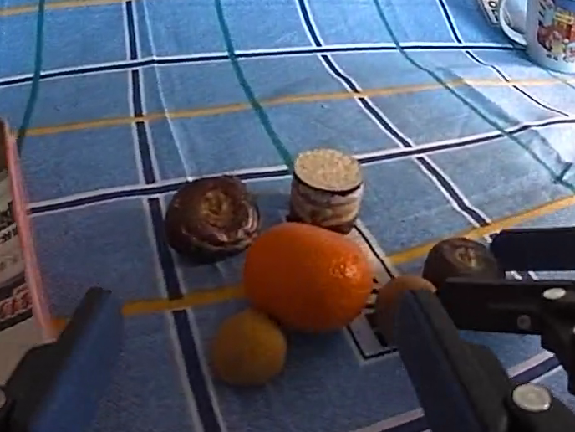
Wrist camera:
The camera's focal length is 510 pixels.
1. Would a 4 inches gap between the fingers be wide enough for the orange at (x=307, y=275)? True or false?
True
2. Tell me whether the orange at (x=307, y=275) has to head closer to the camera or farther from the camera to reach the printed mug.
Farther
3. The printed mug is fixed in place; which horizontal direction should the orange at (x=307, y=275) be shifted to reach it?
Right
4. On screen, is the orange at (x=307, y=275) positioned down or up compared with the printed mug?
Down
